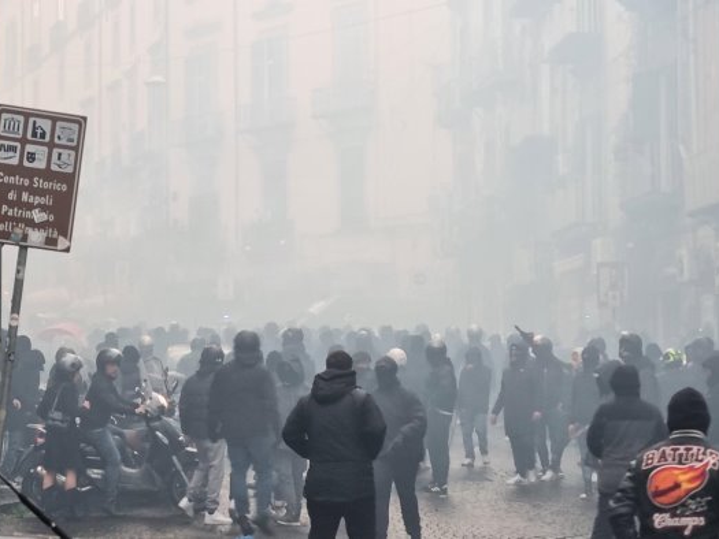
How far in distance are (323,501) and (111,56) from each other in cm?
6126

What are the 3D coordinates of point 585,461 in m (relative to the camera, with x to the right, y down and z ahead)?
(2.00, 1.70, 13.55)

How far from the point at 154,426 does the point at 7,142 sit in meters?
6.36

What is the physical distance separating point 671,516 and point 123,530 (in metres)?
7.10

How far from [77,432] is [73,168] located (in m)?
5.71

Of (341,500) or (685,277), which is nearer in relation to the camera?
(341,500)

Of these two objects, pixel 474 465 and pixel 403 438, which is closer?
pixel 403 438

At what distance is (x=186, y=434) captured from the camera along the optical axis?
13.2m

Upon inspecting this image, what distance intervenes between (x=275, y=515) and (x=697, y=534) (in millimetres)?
7957

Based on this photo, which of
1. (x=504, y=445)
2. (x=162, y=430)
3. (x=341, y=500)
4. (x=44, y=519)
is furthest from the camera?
(x=504, y=445)

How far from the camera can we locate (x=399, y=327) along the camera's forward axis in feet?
162

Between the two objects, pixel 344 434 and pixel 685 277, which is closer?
pixel 344 434

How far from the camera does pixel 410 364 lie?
767 inches

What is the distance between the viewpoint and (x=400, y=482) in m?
11.1

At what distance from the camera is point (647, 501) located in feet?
20.4

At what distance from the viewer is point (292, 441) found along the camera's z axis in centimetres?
858

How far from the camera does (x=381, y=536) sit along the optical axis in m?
11.1

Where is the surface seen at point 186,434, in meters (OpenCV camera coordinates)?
(-1.50, 1.43, 13.21)

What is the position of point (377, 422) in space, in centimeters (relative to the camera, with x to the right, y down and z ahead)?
(10, 85, 845)

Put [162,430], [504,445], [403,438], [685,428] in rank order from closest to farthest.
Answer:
[685,428] → [403,438] → [162,430] → [504,445]

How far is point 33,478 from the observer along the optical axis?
1321cm

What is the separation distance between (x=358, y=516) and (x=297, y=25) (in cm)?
4815

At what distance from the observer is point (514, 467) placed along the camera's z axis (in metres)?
18.8
